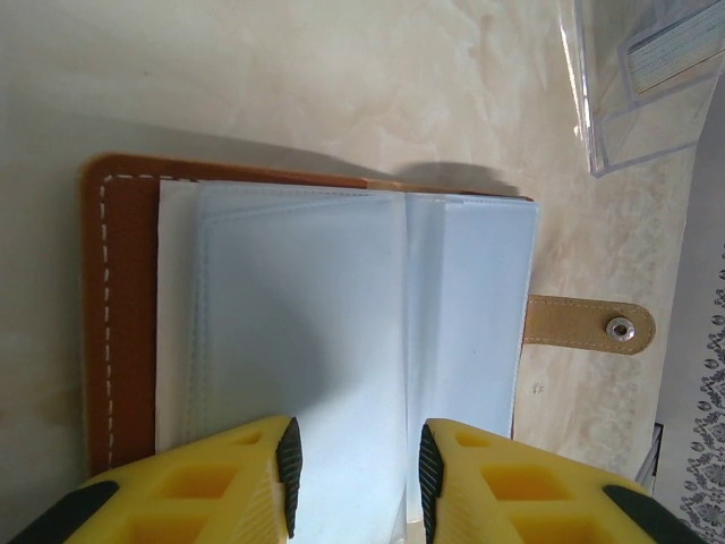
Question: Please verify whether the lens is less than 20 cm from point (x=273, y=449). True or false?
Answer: True.

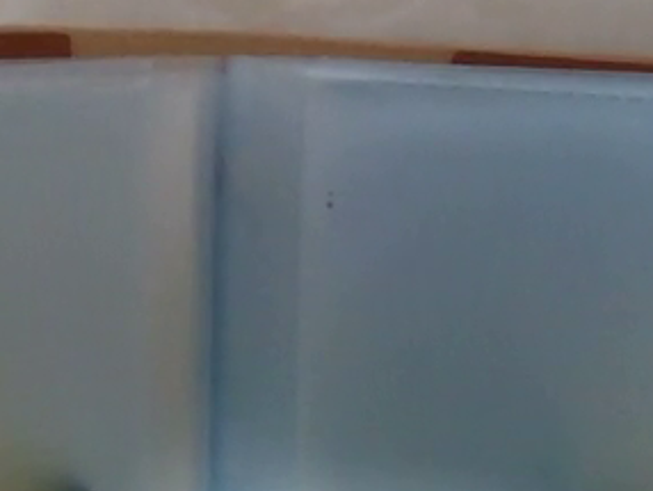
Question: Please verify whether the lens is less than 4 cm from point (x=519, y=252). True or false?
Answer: False.

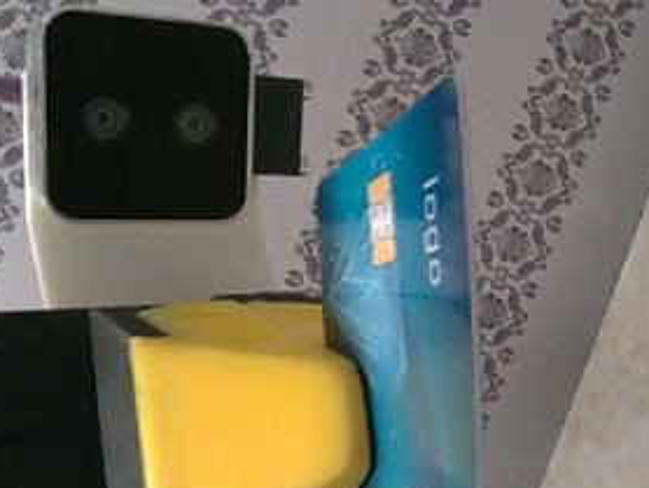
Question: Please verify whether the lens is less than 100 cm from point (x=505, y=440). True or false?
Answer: True.

